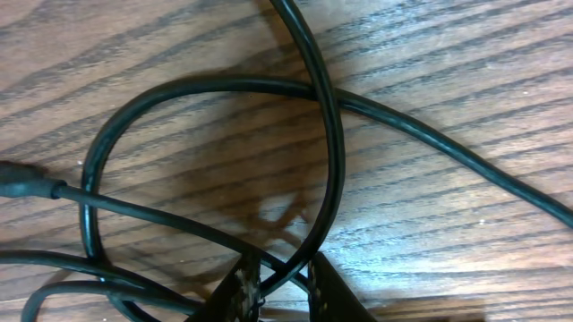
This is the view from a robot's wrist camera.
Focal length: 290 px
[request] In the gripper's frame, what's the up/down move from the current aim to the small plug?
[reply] 21 mm up.
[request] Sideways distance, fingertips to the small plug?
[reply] 91 mm to the left.
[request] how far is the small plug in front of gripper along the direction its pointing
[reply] Approximately 16 mm.
